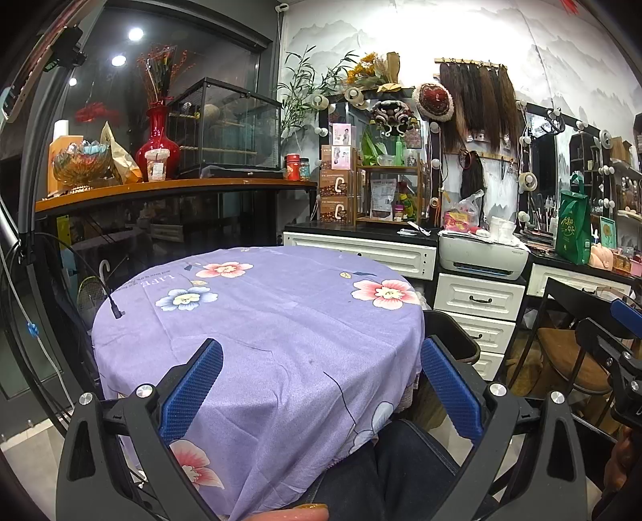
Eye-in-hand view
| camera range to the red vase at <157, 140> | 82 centimetres |
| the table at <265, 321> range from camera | 40 centimetres |
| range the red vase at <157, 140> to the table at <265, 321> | 103 centimetres |
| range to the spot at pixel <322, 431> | 24 centimetres |
